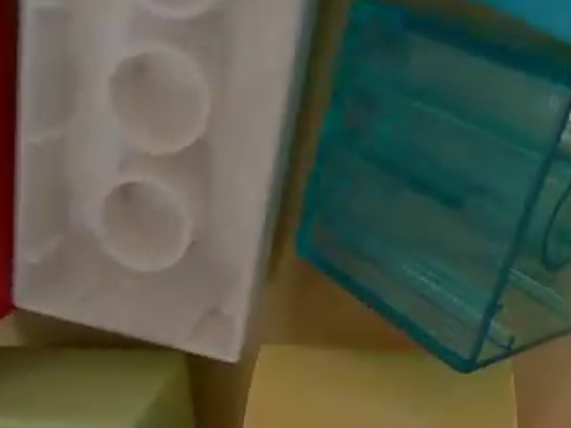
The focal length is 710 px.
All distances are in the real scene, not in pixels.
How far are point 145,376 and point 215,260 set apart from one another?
0.02 meters

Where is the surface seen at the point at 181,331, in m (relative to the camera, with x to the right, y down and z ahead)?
(-0.014, 0.016, 0.095)

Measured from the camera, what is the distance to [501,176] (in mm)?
73

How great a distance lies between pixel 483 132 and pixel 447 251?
0.54 inches

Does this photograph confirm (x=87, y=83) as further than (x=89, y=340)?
No

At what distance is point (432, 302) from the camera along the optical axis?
0.08 metres

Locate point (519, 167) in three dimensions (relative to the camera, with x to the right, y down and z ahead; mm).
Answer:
(24, -5, 72)

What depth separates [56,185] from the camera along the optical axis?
0.09 m

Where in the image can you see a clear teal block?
(488, 186)

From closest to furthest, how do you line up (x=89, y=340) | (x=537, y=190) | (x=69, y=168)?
(x=537, y=190)
(x=69, y=168)
(x=89, y=340)

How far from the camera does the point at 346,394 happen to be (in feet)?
0.27

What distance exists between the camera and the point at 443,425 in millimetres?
78

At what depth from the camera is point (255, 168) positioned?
0.278 ft

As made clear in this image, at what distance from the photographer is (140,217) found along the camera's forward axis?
0.302 feet

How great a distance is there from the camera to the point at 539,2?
6.0 cm

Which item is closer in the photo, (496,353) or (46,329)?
(496,353)

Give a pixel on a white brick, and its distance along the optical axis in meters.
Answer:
(150, 78), 0.085 meters
